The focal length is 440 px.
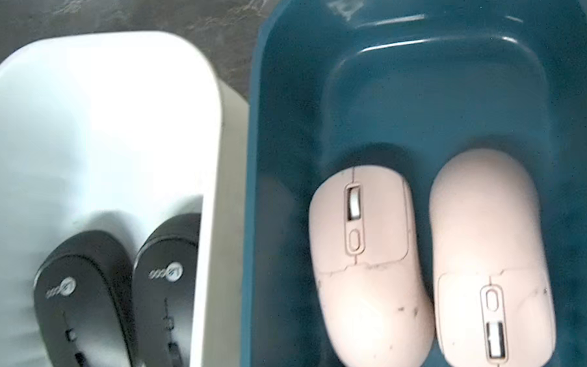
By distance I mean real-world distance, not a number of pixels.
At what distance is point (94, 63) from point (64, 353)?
0.16 m

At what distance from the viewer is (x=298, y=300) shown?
25.0cm

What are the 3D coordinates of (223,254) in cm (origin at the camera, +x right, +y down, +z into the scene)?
(-3.2, 3.3, 24.0)

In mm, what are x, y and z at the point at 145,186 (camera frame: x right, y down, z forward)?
(-93, 1, 326)

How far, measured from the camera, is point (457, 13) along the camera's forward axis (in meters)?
0.22

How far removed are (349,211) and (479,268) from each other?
0.07 meters

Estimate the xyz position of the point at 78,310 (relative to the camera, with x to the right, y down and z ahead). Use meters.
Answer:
(-0.120, 0.069, 0.299)

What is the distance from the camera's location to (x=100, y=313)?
297 millimetres

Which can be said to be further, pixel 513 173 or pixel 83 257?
pixel 83 257

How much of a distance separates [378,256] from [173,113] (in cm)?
17.5

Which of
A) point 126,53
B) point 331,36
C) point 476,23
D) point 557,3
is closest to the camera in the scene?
point 557,3

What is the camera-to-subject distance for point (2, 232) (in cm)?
31.5

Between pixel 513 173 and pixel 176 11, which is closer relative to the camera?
pixel 513 173

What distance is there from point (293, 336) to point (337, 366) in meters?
0.04

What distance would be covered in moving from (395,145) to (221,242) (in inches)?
4.22

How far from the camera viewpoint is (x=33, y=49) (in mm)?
286

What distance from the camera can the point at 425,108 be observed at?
9.77 inches

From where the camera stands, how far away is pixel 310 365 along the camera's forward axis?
25.5cm

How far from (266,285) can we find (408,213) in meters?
0.08

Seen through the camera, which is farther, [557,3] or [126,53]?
[126,53]

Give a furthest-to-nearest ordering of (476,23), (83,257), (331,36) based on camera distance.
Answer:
(83,257) > (331,36) > (476,23)

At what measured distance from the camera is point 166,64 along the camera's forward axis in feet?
0.89

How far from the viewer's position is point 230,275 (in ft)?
0.81
